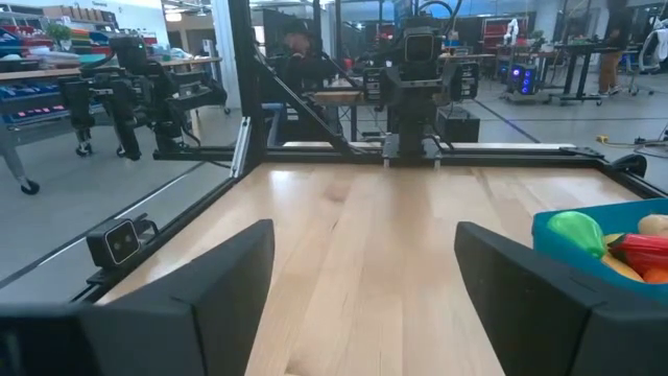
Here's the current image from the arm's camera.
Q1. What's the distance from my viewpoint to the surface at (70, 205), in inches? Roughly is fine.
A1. The depth is 103 inches.

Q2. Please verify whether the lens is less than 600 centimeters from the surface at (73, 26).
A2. Yes

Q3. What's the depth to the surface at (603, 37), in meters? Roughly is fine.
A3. 4.15 meters, roughly.

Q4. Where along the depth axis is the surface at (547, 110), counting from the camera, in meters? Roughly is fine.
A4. It's about 4.36 meters away.

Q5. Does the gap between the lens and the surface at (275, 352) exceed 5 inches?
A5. Yes

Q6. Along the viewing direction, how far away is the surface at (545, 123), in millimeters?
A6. Looks like 3741 millimeters.

